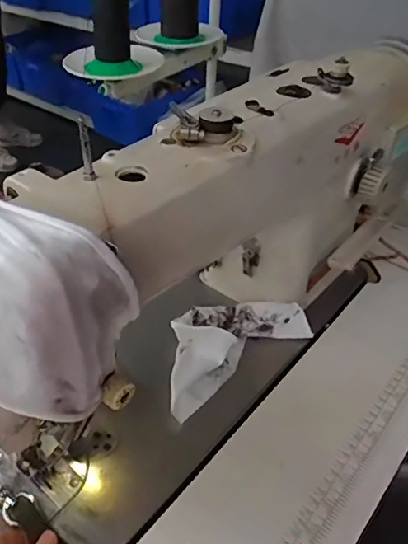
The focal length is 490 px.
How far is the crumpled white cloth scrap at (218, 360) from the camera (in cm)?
47.9
